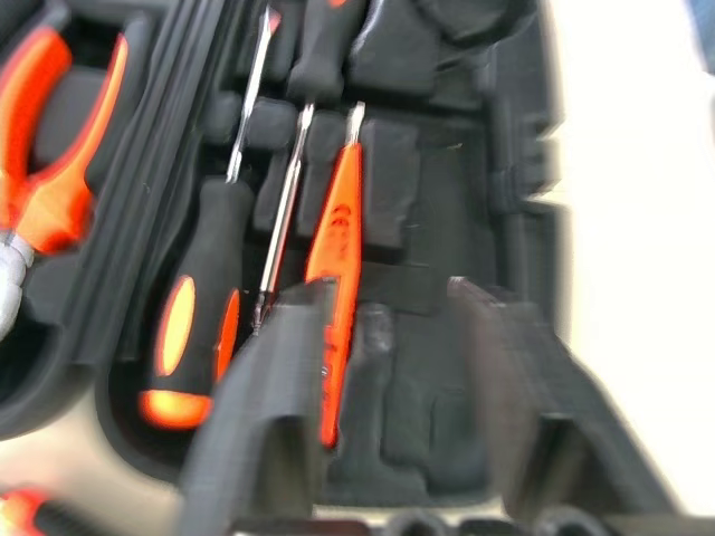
Query: distance camera the slim orange screwdriver at (334,239)
Use cm. Leave out the unit.
Result: 15.5
Query: Give the depth of pixel (512,228) relative to the camera. Use cm. Leave out the unit.
Result: 16.2
Query: Could you estimate how far pixel (183,172) is from the camera in cm? Leave out the unit.
Result: 16.0
Query: What's the depth to pixel (342,42) in cm? Leave out the unit.
Result: 18.5
Query: What is the direct line distance between the slim orange screwdriver at (334,239) and pixel (549,183) in cm? Leave out the unit.
Result: 8.3
Query: Tell me the distance between the camera and pixel (249,269). Use cm. Leave out the unit.
Result: 15.7
Query: Which is further off, pixel (75,169) or pixel (619,131)?
Result: pixel (619,131)
Query: camera to pixel (549,183) distance pls
Use cm. Leave out the unit.
Result: 16.5
